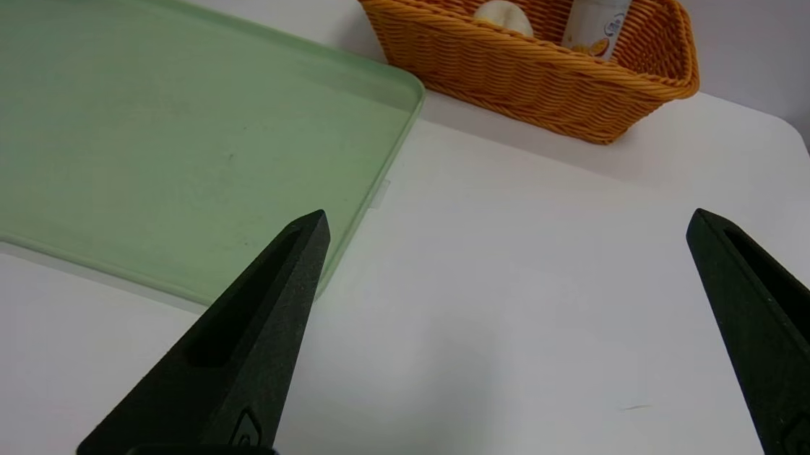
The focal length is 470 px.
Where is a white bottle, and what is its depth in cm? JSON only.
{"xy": [589, 26], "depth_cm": 42.2}
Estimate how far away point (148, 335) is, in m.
0.24
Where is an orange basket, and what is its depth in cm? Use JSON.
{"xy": [582, 96], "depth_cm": 38.5}
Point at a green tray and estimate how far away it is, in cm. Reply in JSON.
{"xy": [197, 127], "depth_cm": 34.4}
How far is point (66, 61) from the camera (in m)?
0.36
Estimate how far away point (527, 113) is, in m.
0.43
